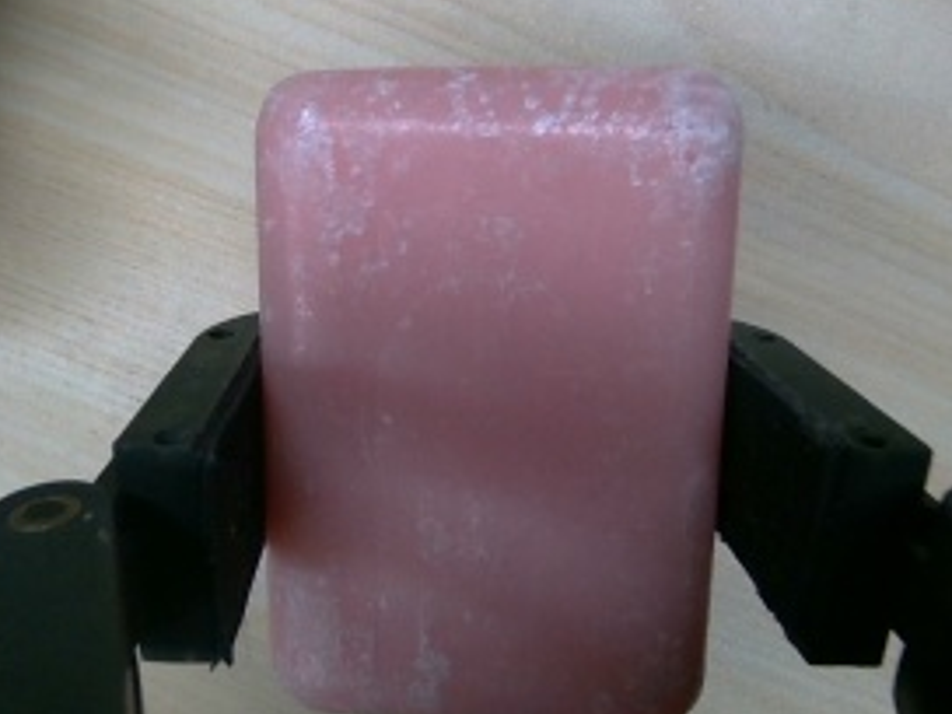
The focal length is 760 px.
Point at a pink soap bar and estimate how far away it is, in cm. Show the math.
Pixel: (498, 201)
Opposite edges: (267, 400), (719, 400)
Size in pixels = 719 - 267 = 452 px
Real size: about 4.8 cm
Distance = focal length * real size / size in pixels = 760 * 4.8 / 452 = 8.1 cm
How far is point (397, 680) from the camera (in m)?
0.09
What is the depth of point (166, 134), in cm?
15.2
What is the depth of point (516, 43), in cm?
14.1
